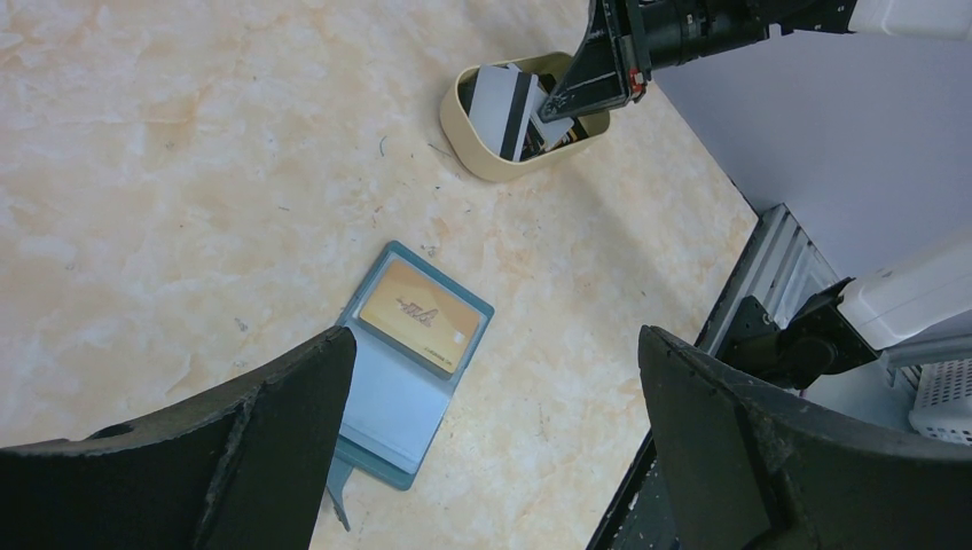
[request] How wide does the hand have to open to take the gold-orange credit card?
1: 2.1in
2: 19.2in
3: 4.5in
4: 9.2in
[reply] 1
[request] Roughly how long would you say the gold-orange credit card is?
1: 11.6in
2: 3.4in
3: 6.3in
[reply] 2
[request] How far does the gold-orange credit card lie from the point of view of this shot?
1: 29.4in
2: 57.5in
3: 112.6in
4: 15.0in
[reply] 4
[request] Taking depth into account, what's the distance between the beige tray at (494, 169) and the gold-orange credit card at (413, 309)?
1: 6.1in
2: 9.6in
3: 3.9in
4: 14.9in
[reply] 1
